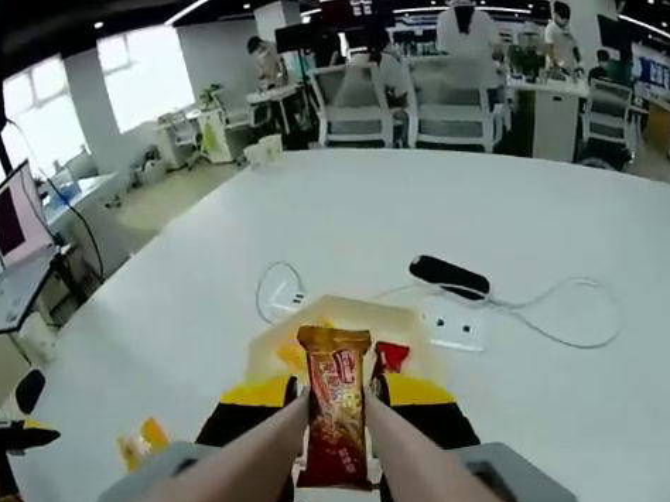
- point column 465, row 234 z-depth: 18.4in
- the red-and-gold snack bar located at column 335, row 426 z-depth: 4.2in
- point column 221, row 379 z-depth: 12.9in
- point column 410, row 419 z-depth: 3.1in
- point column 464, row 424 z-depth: 2.7in
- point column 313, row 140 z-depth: 136.1in
